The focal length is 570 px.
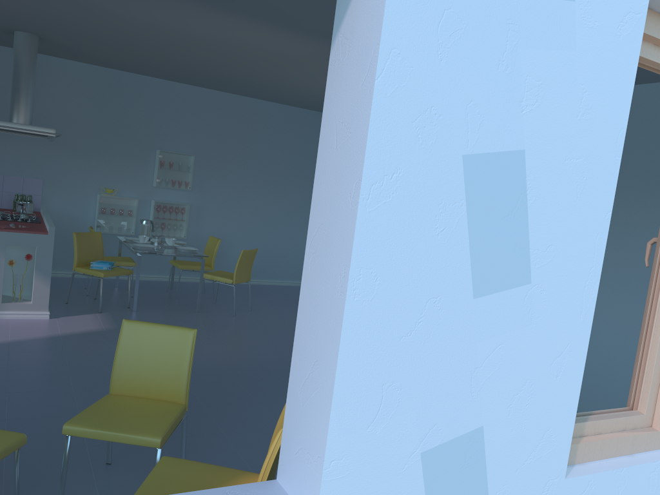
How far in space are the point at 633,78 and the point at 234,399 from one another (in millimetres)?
2976

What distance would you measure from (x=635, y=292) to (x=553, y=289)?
3076mm

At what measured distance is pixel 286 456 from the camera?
1299 millimetres

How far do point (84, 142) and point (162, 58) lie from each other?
5.48 ft

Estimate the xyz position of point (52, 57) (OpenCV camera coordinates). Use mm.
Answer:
(-3108, -2133, 6403)

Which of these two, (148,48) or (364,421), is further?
(148,48)

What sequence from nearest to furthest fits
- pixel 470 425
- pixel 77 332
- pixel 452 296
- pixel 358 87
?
pixel 358 87 → pixel 452 296 → pixel 470 425 → pixel 77 332

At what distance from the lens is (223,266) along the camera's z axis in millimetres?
7715

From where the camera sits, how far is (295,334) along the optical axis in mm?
1300

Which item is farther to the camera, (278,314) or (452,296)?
(278,314)

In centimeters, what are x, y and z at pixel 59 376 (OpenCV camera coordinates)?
(-174, 83, 369)

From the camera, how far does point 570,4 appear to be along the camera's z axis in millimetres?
1290

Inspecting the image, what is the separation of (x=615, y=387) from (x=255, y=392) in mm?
2527

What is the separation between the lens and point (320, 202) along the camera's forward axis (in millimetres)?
1239

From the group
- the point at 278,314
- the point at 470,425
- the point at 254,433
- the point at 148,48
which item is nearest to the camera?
the point at 470,425

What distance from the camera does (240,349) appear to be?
4.80m

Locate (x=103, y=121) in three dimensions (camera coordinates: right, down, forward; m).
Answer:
(-2.67, -1.49, 6.74)

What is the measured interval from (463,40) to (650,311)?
1183 millimetres

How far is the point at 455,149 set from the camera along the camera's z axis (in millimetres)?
1194

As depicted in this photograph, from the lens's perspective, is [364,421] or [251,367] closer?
[364,421]

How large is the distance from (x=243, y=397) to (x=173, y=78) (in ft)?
14.9

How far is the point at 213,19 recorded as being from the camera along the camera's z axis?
13.3 ft

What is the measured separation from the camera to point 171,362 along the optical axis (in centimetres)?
258
